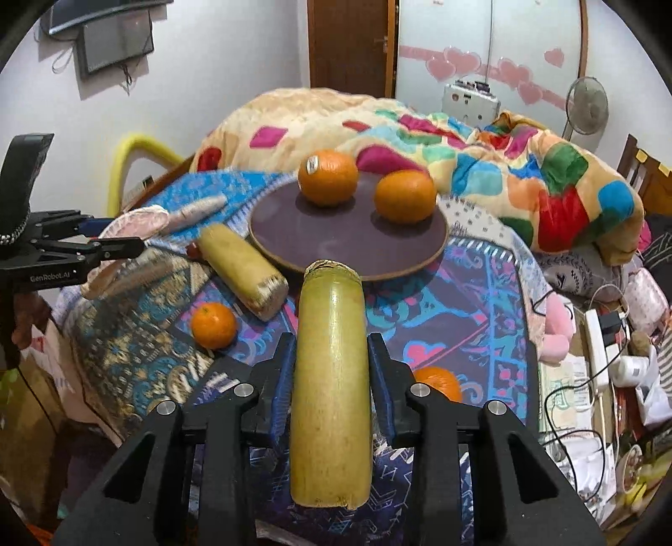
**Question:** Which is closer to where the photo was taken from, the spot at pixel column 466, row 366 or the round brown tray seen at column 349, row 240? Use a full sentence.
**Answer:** Looking at the spot at pixel column 466, row 366 and the round brown tray seen at column 349, row 240, what sits nearer the lens is the spot at pixel column 466, row 366.

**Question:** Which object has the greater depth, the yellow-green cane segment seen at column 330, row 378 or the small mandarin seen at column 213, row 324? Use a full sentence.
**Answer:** Given the yellow-green cane segment seen at column 330, row 378 and the small mandarin seen at column 213, row 324, the farther one from the lens is the small mandarin.

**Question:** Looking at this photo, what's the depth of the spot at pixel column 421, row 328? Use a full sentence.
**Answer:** Relative to the camera, the spot at pixel column 421, row 328 sits at a depth of 18.0 cm.

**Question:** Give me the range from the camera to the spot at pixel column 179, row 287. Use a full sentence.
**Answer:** The camera's distance to the spot at pixel column 179, row 287 comes out to 21.1 cm.

